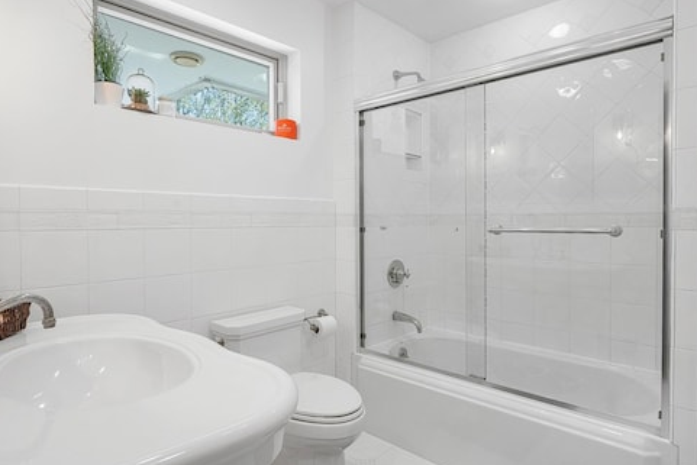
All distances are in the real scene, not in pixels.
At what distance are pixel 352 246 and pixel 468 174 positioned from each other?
0.71 metres

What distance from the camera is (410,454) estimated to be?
6.63 ft

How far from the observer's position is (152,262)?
1678 millimetres

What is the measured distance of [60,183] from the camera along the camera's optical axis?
4.84 feet

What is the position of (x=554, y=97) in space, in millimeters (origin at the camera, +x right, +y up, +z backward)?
(906, 594, -1896)

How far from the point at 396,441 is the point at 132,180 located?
64.2 inches

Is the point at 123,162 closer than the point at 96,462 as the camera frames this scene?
No

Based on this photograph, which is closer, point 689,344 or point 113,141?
point 689,344

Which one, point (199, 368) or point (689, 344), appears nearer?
point (199, 368)

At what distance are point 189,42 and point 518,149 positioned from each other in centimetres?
162

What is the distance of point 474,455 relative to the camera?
1.80 m

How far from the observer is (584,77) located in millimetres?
1772

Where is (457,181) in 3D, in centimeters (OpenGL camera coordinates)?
(55, 26, -220)

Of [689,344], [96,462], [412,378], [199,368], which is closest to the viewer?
[96,462]

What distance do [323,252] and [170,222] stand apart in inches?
34.2

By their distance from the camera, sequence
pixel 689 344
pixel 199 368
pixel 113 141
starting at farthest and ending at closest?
1. pixel 113 141
2. pixel 689 344
3. pixel 199 368

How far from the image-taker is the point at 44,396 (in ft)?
3.40

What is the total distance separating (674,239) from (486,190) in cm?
86

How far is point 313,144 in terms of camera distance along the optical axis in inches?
91.4

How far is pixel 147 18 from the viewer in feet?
6.07

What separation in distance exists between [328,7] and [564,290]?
1.94 m

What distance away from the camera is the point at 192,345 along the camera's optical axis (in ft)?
3.50

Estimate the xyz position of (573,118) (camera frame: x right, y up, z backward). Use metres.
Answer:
(1.01, 0.51, -1.94)
